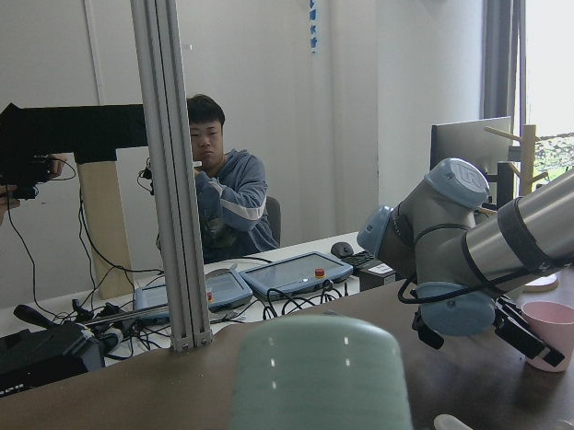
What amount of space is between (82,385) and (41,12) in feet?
7.002

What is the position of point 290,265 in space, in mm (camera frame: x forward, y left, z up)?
(1336, -11, -158)

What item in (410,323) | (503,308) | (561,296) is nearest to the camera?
(503,308)

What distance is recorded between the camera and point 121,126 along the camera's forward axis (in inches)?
46.29

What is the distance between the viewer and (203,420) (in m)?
0.560

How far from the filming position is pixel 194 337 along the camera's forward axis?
0.731m

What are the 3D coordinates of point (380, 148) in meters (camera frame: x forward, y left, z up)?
(2.444, -0.534, 0.377)

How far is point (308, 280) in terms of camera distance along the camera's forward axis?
120.5 centimetres

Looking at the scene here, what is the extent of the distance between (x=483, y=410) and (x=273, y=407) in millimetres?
548

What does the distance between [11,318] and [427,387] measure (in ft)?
3.543

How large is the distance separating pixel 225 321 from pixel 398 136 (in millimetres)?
1807

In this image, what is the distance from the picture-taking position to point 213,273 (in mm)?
1293

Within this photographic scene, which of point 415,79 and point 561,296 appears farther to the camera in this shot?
point 415,79

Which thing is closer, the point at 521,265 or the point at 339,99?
the point at 521,265

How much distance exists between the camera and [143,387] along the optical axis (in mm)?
637

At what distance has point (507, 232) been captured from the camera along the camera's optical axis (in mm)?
428

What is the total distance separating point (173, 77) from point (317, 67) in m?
2.106

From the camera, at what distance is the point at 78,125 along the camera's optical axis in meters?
1.127

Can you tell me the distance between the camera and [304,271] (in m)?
1.282

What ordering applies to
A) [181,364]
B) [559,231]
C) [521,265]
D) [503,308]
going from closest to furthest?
[559,231] → [521,265] → [503,308] → [181,364]

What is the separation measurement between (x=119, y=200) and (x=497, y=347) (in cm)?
99.8

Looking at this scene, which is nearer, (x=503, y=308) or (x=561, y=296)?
(x=503, y=308)

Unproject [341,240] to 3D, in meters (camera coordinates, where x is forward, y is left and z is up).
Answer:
(1.669, -0.212, -0.101)
